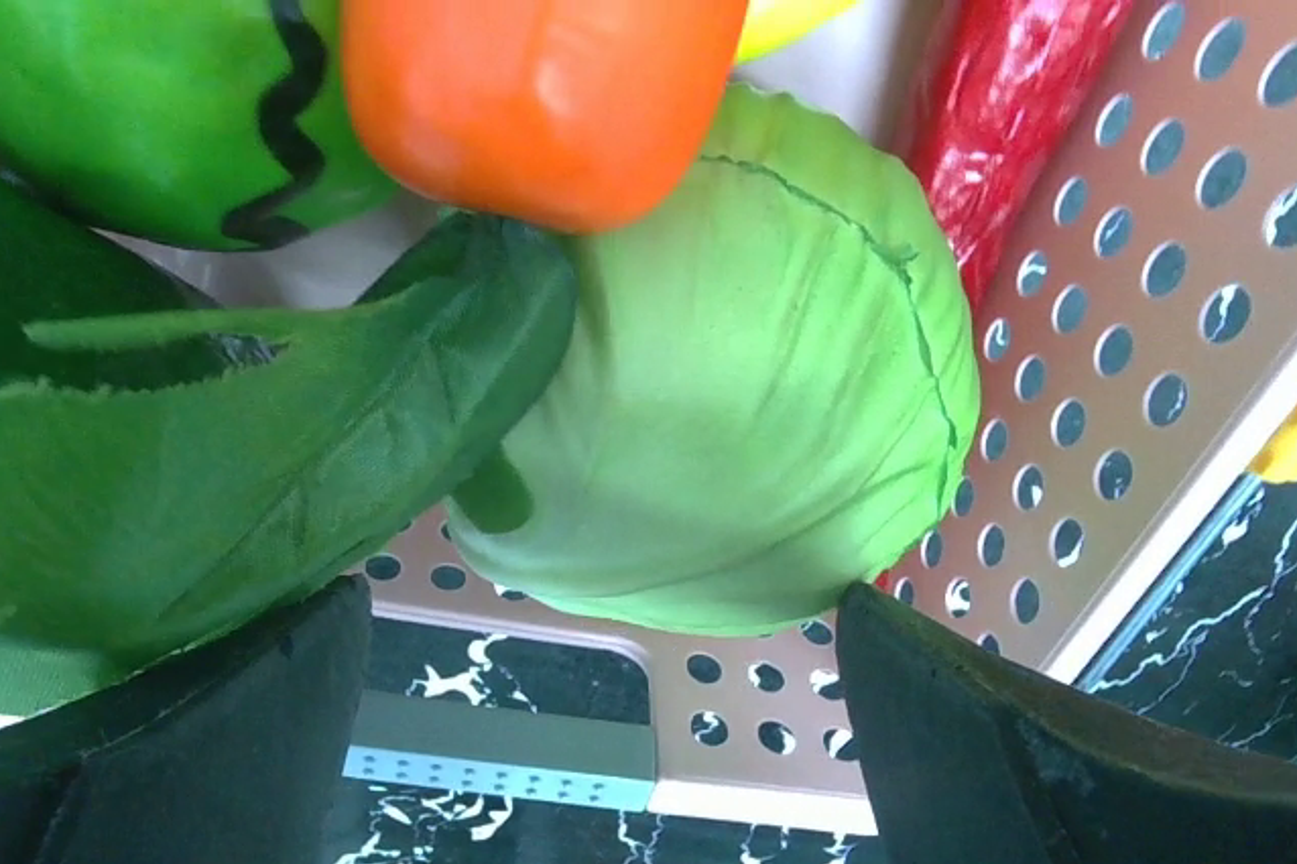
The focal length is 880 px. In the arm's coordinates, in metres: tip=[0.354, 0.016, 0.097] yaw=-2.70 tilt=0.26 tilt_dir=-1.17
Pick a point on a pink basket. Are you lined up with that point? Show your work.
Pink basket: at (1192, 305)
Where the gripper would land: (598, 600)
Offset right in the picture: about 0.091 m
Offset up in the picture: about 0.048 m
Picture right, in the arm's axes = (cos(yaw), sin(yaw)) = (cos(-2.70), sin(-2.70)) = (-0.904, -0.427)
Picture up, in the arm's axes = (-sin(yaw), cos(yaw)) = (0.427, -0.904)
Move = offset right * picture right + offset up * picture up = 0.091 * (-0.904, -0.427) + 0.048 * (0.427, -0.904) = (-0.062, -0.082) m
New position = tip + move = (0.354, 0.016) + (-0.062, -0.082) = (0.292, -0.066) m
Distance to move = sqrt((-0.062)^2 + (-0.082)^2) = 0.103 m
Lined up (within 0.02 m)? 0.103 >= 0.02, so no
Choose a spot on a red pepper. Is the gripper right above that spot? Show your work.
Red pepper: at (1007, 104)
Where the gripper would land: (598, 600)
Offset right in the picture: about 0.070 m
Offset up in the picture: about 0.070 m
Picture right, in the arm's axes = (cos(yaw), sin(yaw)) = (cos(-2.70), sin(-2.70)) = (-0.904, -0.427)
Picture up, in the arm's axes = (-sin(yaw), cos(yaw)) = (0.427, -0.904)
Move = offset right * picture right + offset up * picture up = 0.070 * (-0.904, -0.427) + 0.070 * (0.427, -0.904) = (-0.033, -0.093) m
New position = tip + move = (0.354, 0.016) + (-0.033, -0.093) = (0.321, -0.077) m
Distance to move = sqrt((-0.033)^2 + (-0.093)^2) = 0.099 m
Lined up (within 0.02 m)? 0.099 >= 0.02, so no
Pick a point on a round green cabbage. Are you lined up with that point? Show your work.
Round green cabbage: at (745, 409)
Where the gripper would land: (598, 600)
Offset right in the picture: about 0.020 m
Offset up in the picture: about 0.044 m
Picture right, in the arm's axes = (cos(yaw), sin(yaw)) = (cos(-2.70), sin(-2.70)) = (-0.904, -0.427)
Picture up, in the arm's axes = (-sin(yaw), cos(yaw)) = (0.427, -0.904)
Move = offset right * picture right + offset up * picture up = 0.020 * (-0.904, -0.427) + 0.044 * (0.427, -0.904) = (0.001, -0.048) m
New position = tip + move = (0.354, 0.016) + (0.001, -0.048) = (0.355, -0.032) m
Distance to move = sqrt(0.001^2 + (-0.048)^2) = 0.048 m
Lined up (within 0.02 m)? 0.048 >= 0.02, so no
